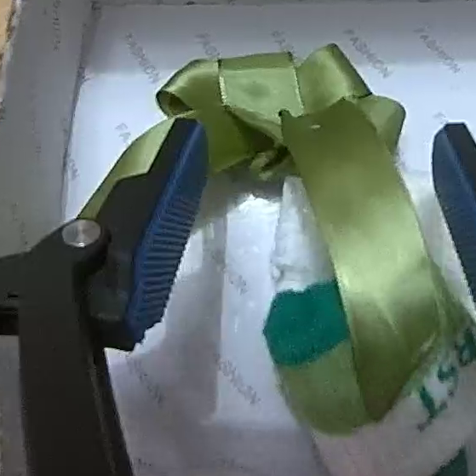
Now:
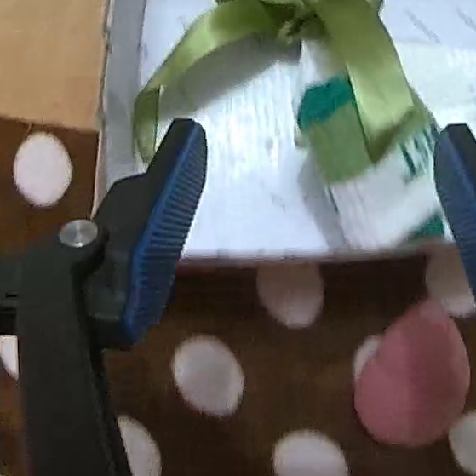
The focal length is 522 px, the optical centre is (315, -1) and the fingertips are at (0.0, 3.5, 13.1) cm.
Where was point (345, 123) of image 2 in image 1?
[333, 372]
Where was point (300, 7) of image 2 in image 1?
[279, 133]
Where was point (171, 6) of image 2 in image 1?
[110, 106]
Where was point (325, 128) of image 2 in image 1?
[306, 379]
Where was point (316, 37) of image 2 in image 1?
[305, 179]
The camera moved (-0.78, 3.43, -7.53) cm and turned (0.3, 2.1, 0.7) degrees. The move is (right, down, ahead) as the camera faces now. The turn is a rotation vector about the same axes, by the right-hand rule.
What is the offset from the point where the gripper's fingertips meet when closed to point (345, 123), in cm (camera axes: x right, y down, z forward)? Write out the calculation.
Match in image 1: (333, 372)
Lens distortion: too large to triangulate
Depth by eye ≈ 15.7 cm
Right of the camera = (x - centre x) * depth / focal length = (345 - 315) * 15.7 / 522 = 0.9 cm
Down from the camera = (y - centre y) * depth / focal length = (123 - (-1)) * 15.7 / 522 = 3.7 cm
From the fingertips = (right, down, depth) - fingertips = (0.9, 3.7, 15.7) - (0.0, 3.5, 13.1) = (0.9, 0.2, 2.6) cm
Is that point where the fingertips would close? no
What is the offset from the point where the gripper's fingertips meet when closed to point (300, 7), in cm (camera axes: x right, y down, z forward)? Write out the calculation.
Match in image 1: (279, 133)
Lens distortion: small
With the camera's turn undone = (279, 133) rotated by (-0.3, -2.1, -0.7) degrees = (261, 137)
Disparity in y = 137 - 7 = 130 px
Pixels from centre = 137 - (-1) = 138 px
Depth = (focal length * move down - pixels from centre * move ahead) / disparity = (522 * 3.43 - 138 * (-7.53)) / 130 = (1790.46 - (-1039.14)) / 130 = 2829.6 / 130 = 21.8 cm
Right of the camera = (x - centre x) * depth / focal length = (300 - 315) * 21.8 / 522 = -0.6 cm
Down from the camera = (y - centre y) * depth / focal length = (7 - (-1)) * 21.8 / 522 = 0.3 cm
From the fingertips = (right, down, depth) - fingertips = (-0.6, 0.3, 21.8) - (0.0, 3.5, 13.1) = (-0.6, -3.2, 8.7) cm
Is that point where the fingertips would close? no
